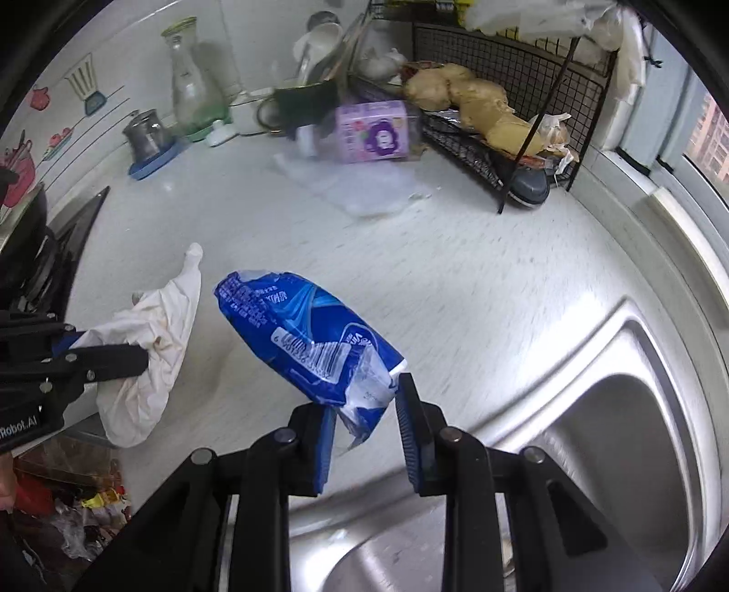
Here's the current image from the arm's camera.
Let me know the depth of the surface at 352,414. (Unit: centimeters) 10cm.
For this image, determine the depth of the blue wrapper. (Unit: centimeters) 10cm.
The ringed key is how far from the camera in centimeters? No ringed key in view, so I can't say.
